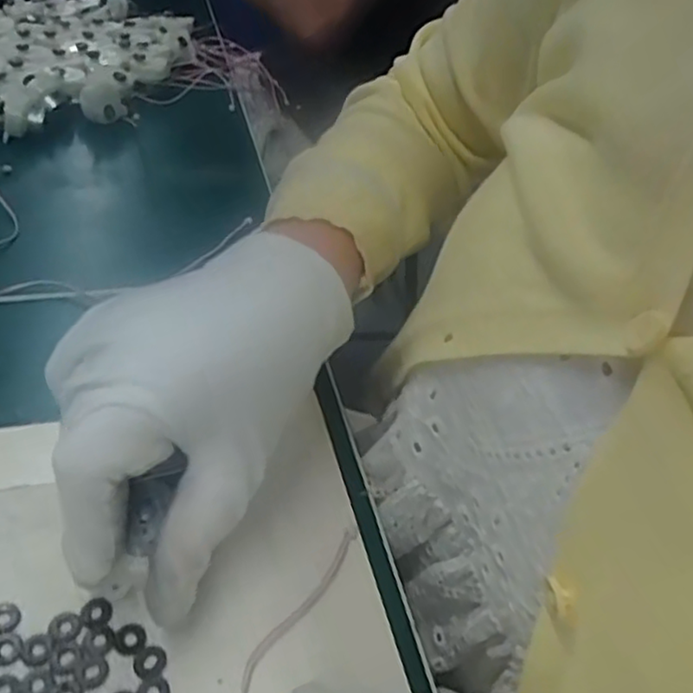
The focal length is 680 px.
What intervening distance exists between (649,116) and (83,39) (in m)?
0.544

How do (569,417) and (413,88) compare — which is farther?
(413,88)

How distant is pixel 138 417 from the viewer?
215 millimetres

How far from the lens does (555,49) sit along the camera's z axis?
0.826 feet

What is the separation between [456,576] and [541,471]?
8.2 centimetres

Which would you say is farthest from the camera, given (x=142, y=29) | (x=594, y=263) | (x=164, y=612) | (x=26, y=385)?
(x=142, y=29)

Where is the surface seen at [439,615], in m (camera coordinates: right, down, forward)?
(0.039, 0.115, 0.302)

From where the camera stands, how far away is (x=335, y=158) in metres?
0.340

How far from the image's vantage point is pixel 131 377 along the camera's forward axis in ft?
0.720

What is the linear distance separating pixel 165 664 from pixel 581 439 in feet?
0.506

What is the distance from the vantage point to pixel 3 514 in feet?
0.873

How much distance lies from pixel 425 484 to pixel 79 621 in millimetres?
138

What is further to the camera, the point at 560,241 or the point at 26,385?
the point at 26,385

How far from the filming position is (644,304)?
0.192m

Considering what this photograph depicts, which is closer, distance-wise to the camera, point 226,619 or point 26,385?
point 226,619

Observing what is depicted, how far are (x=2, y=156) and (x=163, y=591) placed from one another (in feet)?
1.243

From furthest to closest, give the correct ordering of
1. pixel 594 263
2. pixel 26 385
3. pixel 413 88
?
pixel 413 88, pixel 26 385, pixel 594 263

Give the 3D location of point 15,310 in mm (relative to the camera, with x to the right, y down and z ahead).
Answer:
(-179, -20, 364)

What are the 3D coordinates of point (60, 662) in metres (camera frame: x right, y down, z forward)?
(-0.095, 0.104, 0.230)

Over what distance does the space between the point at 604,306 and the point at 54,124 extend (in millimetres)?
446

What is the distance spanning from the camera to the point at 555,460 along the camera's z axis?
0.702ft

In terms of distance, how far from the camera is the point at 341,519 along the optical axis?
278 mm

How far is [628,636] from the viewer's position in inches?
7.37
